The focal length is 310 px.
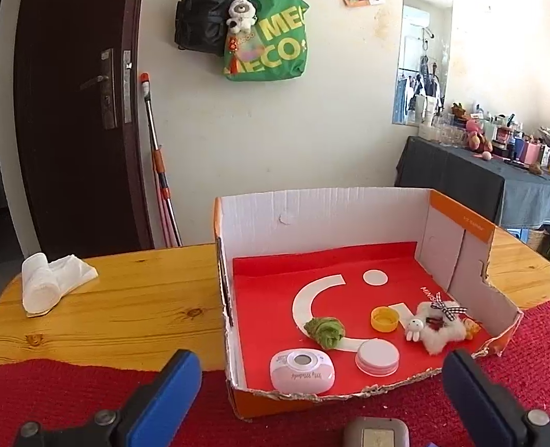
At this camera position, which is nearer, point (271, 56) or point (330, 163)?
point (271, 56)

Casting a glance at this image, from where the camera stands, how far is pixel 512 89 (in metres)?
1.320

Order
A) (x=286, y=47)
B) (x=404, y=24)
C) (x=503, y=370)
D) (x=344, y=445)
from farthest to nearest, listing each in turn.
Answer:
(x=404, y=24)
(x=286, y=47)
(x=503, y=370)
(x=344, y=445)

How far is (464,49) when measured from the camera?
122.3 centimetres

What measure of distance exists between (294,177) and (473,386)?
55.34 inches

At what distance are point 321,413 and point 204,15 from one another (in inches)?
46.91

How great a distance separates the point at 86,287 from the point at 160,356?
0.198m

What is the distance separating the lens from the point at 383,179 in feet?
4.954

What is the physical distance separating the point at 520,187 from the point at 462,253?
81.0 cm

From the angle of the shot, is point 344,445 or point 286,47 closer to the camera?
point 344,445

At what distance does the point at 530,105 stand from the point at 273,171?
64.92 inches

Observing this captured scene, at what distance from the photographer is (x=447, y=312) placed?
0.867 feet

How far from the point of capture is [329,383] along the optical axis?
0.695 ft

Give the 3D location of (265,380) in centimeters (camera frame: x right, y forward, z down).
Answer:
(-1.1, 24.0, 13.1)

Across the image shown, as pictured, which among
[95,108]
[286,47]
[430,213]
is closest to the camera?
[430,213]

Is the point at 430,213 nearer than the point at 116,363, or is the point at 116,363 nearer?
the point at 116,363

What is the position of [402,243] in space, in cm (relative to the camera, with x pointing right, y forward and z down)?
(17.5, 40.5, 2.5)

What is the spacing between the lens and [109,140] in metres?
0.891

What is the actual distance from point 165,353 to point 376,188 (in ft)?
1.018

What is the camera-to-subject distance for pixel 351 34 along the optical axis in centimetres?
118.4

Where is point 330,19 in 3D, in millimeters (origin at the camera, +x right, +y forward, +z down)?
(201, 1145, -903)

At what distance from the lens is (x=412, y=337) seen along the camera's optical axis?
0.270 meters

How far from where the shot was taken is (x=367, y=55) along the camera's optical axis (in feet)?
4.047
